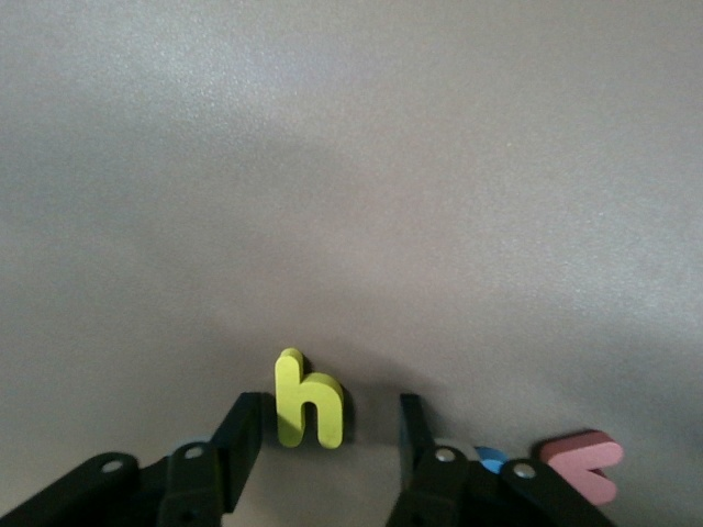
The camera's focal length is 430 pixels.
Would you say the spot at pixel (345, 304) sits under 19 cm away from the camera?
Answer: yes
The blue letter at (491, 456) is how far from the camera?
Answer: Around 14.9 cm.
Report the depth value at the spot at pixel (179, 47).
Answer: It's about 14.2 cm away.
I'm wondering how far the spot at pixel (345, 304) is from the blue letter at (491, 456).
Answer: Estimated: 7.4 cm.
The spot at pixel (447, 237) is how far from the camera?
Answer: Its depth is about 14.4 cm.
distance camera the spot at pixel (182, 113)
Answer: Close to 14.4 cm.
